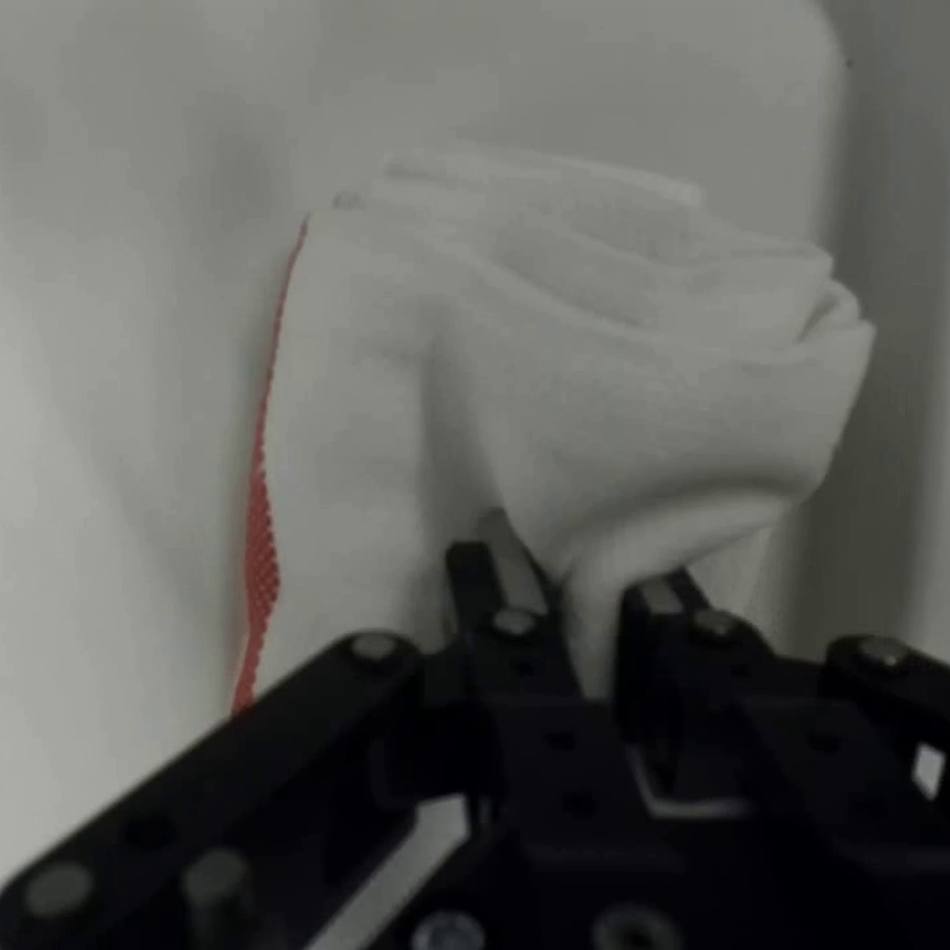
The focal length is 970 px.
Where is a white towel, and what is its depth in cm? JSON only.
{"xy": [568, 358], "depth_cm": 14.7}
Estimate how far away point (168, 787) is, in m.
0.095
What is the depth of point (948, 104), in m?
0.186
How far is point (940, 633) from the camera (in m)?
0.193
